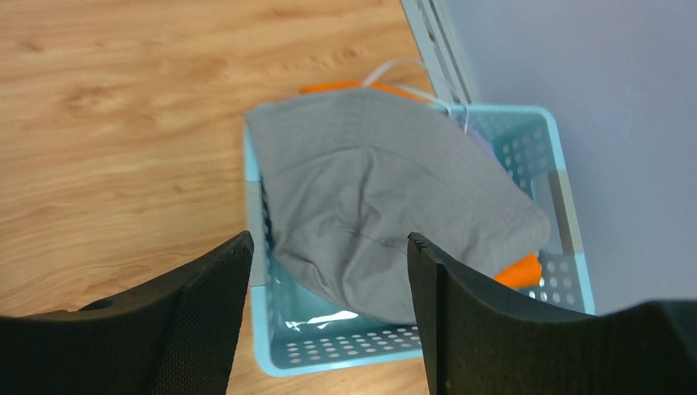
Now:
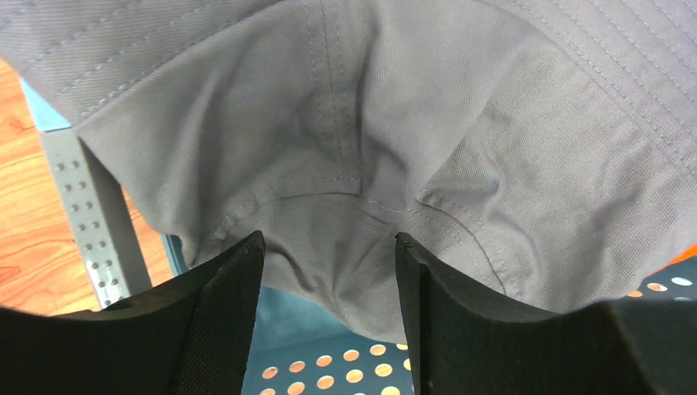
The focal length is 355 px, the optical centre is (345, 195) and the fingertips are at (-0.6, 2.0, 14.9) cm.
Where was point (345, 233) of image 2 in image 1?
[347, 254]
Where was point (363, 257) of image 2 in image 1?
[356, 266]
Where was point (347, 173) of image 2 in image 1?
[351, 222]
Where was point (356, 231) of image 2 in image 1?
[353, 252]
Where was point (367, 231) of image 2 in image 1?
[359, 252]
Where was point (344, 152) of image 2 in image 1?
[351, 213]
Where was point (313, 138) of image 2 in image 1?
[339, 204]
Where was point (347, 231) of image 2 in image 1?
[348, 253]
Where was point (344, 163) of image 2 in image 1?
[351, 218]
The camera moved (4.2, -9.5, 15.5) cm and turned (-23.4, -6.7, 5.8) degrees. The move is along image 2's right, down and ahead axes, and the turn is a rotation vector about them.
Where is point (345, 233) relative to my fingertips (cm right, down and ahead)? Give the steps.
Match in image 1: (347, 254)
Lens distortion: small
Without the rotation = (347, 254) rotated by (23.4, 6.7, -5.8) degrees = (388, 104)
Shift in y = 104 − 233 = -129 px
Pixels from centre = 104 − 195 = -91 px
Depth = (focal length × move down − pixels from centre × move ahead) ÷ shift = (355 × (-9.5) − (-91) × 15.5) ÷ (-129) = (-3372.5 − (-1410.5)) ÷ (-129) = -1962 ÷ (-129) = 15.2 cm
Right of the camera = (x − centre x) × depth ÷ focal length = (345 − 345) × 15.2 ÷ 355 = 0.0 cm
Down from the camera = (y − centre y) × depth ÷ focal length = (233 − 195) × 15.2 ÷ 355 = 1.6 cm
Offset = (right, down, depth) − fingertips = (0.0, 1.6, 15.2) − (-0.6, 2.0, 14.9) = (0.6, -0.4, 0.3) cm
Between the fingers? yes
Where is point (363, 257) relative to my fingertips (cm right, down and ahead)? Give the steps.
Match in image 1: (356, 266)
Lens distortion: small
Without the rotation = (356, 266) rotated by (23.4, 6.7, -5.8) degrees = (398, 115)
Shift in y = 115 − 257 = -142 px
Pixels from centre = 115 − 195 = -80 px
Depth = (focal length × move down − pixels from centre × move ahead) ÷ shift = (355 × (-9.5) − (-80) × 15.5) ÷ (-142) = (-3372.5 − (-1240)) ÷ (-142) = -2132.5 ÷ (-142) = 15.0 cm
Right of the camera = (x − centre x) × depth ÷ focal length = (363 − 345) × 15.0 ÷ 355 = 0.8 cm
Down from the camera = (y − centre y) × depth ÷ focal length = (257 − 195) × 15.0 ÷ 355 = 2.6 cm
Offset = (right, down, depth) − fingertips = (0.8, 2.6, 15.0) − (-0.6, 2.0, 14.9) = (1.4, 0.6, 0.1) cm
Between the fingers? yes
